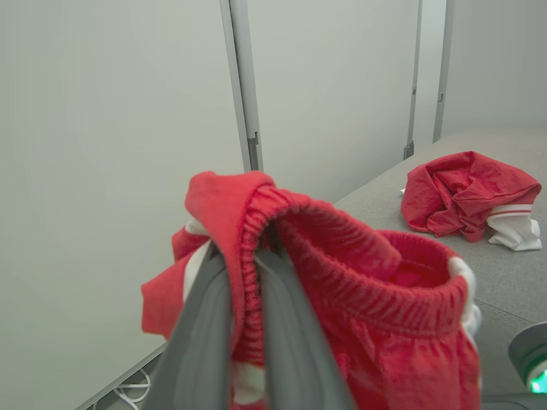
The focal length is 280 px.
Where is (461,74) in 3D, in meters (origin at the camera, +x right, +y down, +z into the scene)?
(0.854, -0.595, 1.290)

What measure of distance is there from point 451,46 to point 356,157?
2.312 feet

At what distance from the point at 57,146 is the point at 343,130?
892 mm

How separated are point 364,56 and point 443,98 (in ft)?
2.023

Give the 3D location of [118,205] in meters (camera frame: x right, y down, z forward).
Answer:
(-0.298, 0.001, 0.515)

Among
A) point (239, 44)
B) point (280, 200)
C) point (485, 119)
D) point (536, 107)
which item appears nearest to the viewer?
point (280, 200)

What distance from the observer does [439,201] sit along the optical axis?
0.475 meters

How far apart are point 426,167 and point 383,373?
1.532 feet

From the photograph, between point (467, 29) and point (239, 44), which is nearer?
point (239, 44)

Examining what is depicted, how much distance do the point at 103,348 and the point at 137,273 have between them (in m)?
0.168

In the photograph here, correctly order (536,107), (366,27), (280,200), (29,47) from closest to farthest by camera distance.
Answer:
1. (280,200)
2. (29,47)
3. (366,27)
4. (536,107)

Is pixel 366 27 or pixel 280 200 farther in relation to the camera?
pixel 366 27

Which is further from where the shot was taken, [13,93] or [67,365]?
[67,365]

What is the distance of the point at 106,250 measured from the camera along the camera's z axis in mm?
517

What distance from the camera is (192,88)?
574 millimetres

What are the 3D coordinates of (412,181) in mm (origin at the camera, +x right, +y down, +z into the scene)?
(238, -40, 498)

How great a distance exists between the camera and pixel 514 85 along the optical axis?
3.810ft

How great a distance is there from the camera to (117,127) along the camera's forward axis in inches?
18.99

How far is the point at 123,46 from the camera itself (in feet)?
1.505

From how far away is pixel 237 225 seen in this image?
0.253 ft

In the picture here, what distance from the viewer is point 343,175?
112.5cm

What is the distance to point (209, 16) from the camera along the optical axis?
563 millimetres

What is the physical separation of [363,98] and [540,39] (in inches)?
27.06
